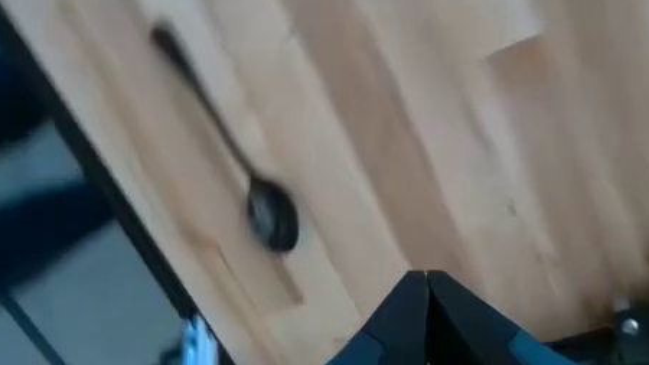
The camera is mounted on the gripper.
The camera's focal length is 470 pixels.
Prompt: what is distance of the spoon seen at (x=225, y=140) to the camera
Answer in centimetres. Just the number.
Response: 35.8

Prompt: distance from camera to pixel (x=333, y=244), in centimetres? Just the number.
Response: 35.8

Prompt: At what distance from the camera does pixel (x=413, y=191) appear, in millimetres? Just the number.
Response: 324

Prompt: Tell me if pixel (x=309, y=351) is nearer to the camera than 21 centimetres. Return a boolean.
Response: false

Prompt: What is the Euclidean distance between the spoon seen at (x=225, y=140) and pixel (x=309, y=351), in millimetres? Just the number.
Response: 190

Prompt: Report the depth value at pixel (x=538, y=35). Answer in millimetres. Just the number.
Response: 267

